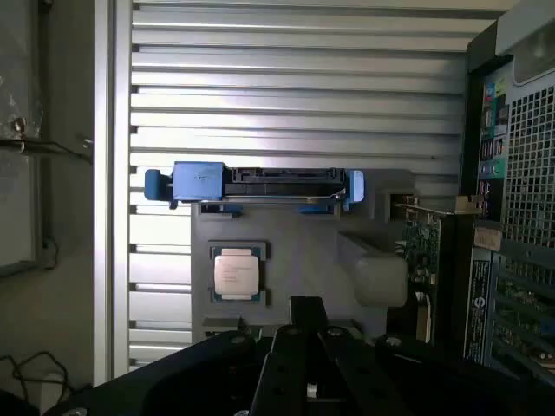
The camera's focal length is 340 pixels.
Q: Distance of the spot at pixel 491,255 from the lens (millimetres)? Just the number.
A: 319
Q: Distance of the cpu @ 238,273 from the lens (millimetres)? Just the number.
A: 322
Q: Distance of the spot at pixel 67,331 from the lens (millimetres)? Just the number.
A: 1201
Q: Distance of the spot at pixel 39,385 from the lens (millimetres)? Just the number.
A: 1218
